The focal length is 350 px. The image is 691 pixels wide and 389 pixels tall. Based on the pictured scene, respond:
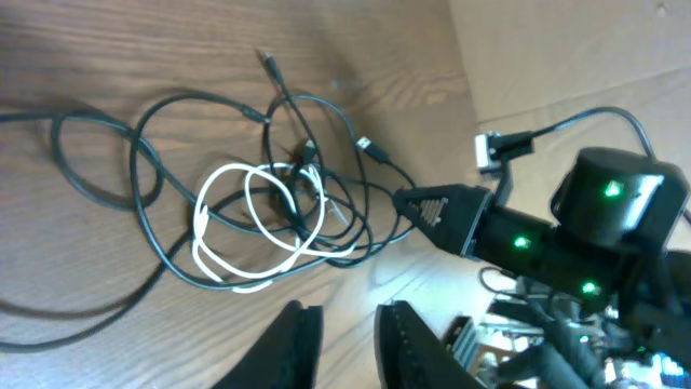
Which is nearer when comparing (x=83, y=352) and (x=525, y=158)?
(x=83, y=352)

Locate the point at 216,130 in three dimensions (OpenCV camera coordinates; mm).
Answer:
(-116, -57, 308)

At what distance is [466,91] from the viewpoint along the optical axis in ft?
2.774

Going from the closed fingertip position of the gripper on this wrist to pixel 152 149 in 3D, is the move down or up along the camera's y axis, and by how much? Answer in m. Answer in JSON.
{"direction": "up", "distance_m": 0.068}

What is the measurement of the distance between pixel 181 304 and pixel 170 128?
0.449ft

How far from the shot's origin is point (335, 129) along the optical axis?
43.5cm

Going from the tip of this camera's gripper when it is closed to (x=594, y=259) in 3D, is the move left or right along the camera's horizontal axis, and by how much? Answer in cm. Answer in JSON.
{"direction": "right", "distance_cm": 19.4}

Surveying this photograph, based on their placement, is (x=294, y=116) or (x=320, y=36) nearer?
(x=294, y=116)

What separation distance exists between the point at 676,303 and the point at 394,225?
0.310 metres

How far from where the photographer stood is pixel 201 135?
0.296 meters

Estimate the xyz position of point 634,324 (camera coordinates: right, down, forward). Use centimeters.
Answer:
(20.6, 9.3, 25.0)

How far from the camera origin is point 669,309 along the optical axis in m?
0.238

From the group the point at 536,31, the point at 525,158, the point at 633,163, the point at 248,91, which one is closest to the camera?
the point at 633,163

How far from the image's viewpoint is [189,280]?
265mm

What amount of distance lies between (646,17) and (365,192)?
0.648 meters

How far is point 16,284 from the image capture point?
7.72 inches

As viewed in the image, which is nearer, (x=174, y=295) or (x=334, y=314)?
(x=174, y=295)

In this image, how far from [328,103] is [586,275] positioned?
0.316 meters

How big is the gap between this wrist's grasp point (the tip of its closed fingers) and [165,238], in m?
0.215

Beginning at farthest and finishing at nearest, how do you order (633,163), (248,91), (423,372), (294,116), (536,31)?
(536,31), (294,116), (248,91), (633,163), (423,372)

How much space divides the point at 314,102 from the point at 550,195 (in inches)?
26.63

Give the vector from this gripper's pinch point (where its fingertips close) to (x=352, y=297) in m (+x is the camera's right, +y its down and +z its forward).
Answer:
(0.006, 0.087, 0.319)

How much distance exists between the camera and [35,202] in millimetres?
207

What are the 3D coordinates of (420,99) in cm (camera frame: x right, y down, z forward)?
(13.1, -17.3, 63.5)

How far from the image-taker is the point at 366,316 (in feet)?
1.406

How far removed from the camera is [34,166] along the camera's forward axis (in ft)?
0.686

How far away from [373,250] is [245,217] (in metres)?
0.190
